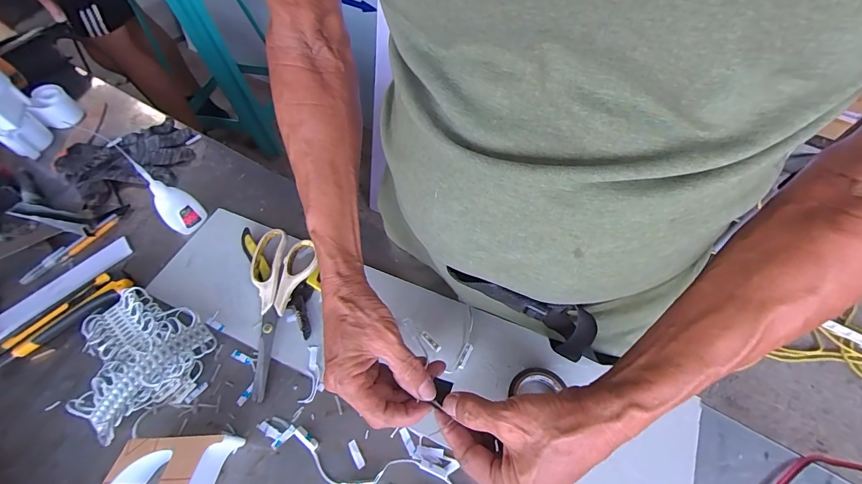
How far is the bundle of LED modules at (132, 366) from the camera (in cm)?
42.0
